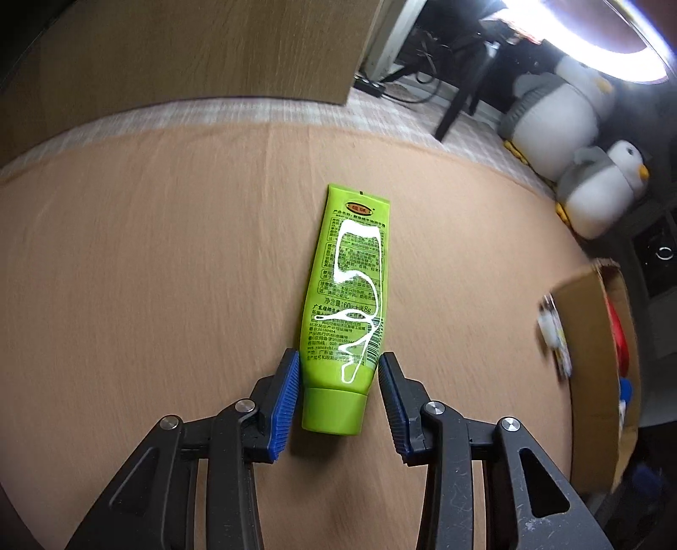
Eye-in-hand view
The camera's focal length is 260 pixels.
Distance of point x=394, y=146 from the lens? Roughly 214 millimetres from the viewpoint.
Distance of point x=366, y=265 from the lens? Roughly 139 millimetres from the viewpoint.
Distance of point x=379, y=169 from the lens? Roughly 194 millimetres from the viewpoint.
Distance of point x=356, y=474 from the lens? Roughly 111 millimetres from the viewpoint.
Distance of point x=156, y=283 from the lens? Roughly 117 millimetres from the viewpoint.
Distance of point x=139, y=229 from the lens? Roughly 123 millimetres from the viewpoint.
